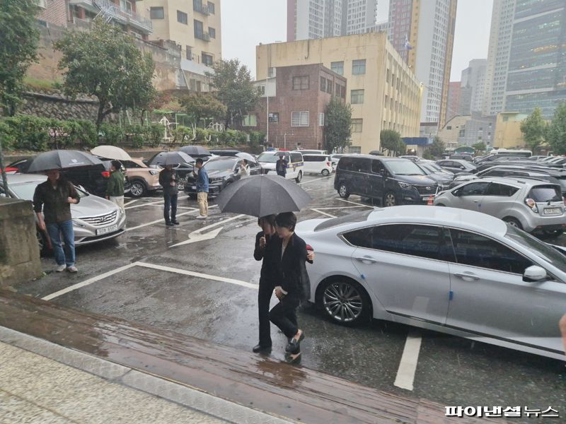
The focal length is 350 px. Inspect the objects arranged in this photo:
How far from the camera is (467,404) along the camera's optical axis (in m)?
3.22

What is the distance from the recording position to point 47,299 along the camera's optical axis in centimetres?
519

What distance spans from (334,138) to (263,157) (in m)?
22.3

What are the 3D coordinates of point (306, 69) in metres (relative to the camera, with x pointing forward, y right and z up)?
(40.25, 2.71, 16.30)

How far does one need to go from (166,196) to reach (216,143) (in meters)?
21.6

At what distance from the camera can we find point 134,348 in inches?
147

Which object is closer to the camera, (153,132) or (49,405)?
(49,405)

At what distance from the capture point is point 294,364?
3781 millimetres

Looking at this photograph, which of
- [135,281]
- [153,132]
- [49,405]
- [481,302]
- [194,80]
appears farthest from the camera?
[194,80]

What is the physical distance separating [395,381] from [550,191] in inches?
317

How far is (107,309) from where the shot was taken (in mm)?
4977

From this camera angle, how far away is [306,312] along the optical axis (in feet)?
16.5

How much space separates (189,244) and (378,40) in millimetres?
51122

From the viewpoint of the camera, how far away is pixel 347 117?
43.4 metres

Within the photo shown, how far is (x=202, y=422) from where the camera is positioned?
2475 mm

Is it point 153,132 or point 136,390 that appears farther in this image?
point 153,132

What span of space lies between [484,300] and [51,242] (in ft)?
21.9

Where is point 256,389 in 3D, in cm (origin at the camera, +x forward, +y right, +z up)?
(301, -23, -152)

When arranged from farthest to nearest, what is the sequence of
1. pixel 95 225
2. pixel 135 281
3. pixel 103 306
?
pixel 95 225 → pixel 135 281 → pixel 103 306

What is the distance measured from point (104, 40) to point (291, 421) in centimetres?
2117

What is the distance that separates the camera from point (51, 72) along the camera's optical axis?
26594 millimetres

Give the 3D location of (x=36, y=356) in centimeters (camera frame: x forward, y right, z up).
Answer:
(326, -228, -134)

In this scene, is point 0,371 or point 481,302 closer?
point 0,371
